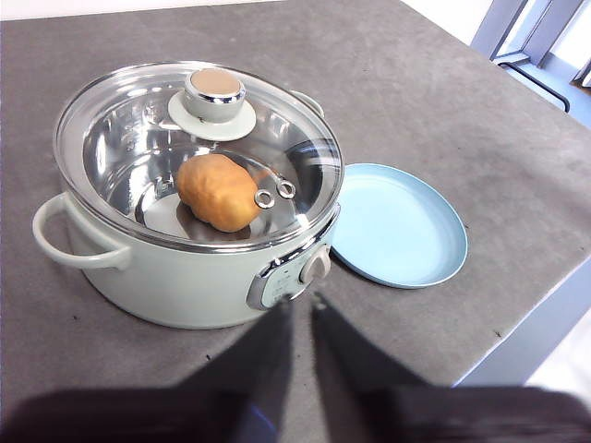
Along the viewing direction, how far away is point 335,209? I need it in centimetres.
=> 36.7
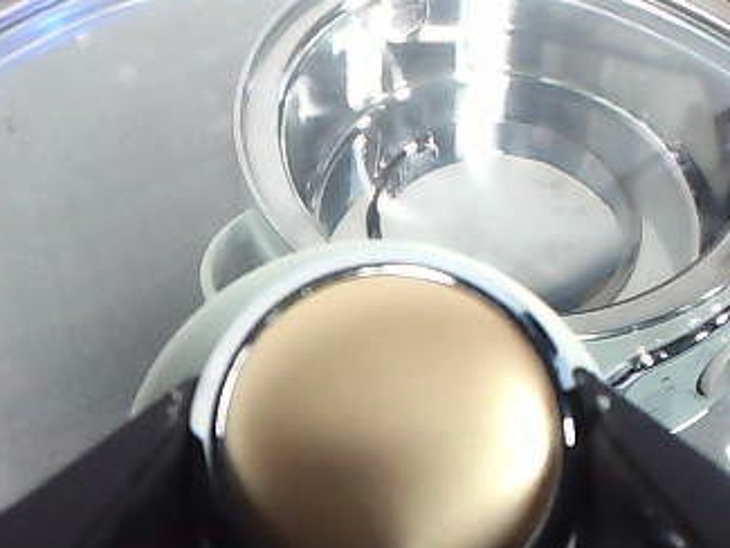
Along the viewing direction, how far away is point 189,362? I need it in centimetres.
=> 13.1
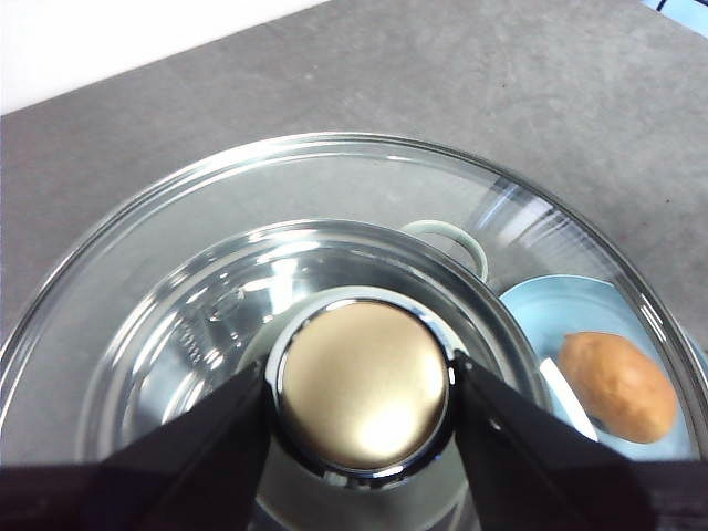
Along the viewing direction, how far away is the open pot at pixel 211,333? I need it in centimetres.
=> 17.5
